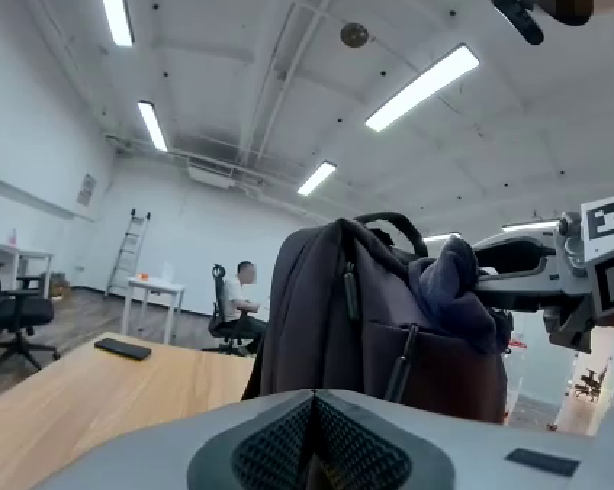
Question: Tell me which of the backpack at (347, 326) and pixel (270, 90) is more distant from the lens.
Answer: Pixel (270, 90) is the more distant one.

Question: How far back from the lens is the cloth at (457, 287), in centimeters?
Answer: Estimated at 16.6 cm.

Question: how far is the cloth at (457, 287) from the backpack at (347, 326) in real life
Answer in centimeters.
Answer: Best guess: 11.0 cm.

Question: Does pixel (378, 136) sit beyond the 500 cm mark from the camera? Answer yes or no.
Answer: No

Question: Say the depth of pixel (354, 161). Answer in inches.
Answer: It's about 167.2 in away.

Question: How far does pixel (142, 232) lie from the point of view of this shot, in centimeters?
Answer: 397.6 cm or so.

